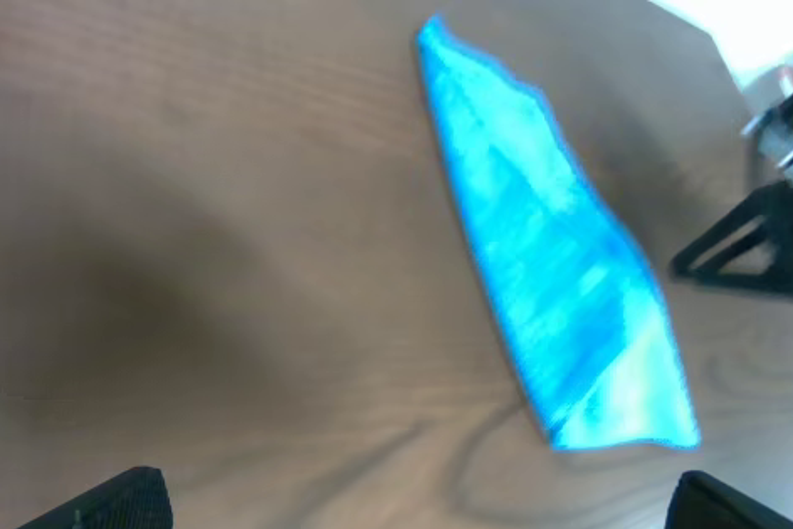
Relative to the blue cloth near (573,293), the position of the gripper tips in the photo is lower.
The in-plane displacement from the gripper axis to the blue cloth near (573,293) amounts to 110 mm to the right and 85 mm down.
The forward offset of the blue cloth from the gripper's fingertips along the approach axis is 268 mm.
